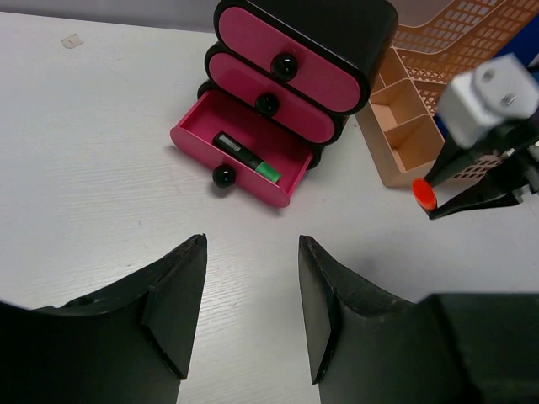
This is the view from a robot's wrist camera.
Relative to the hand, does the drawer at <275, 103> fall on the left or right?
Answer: Right.
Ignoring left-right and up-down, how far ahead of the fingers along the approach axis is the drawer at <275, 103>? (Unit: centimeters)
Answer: 27.2 centimeters.
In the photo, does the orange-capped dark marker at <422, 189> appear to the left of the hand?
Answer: No.
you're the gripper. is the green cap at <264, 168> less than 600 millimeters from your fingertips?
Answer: Yes.
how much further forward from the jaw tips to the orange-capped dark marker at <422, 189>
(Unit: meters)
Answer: 0.130 meters.
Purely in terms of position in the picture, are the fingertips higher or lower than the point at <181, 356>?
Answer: Higher.
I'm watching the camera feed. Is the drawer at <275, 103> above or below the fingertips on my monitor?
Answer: Above.
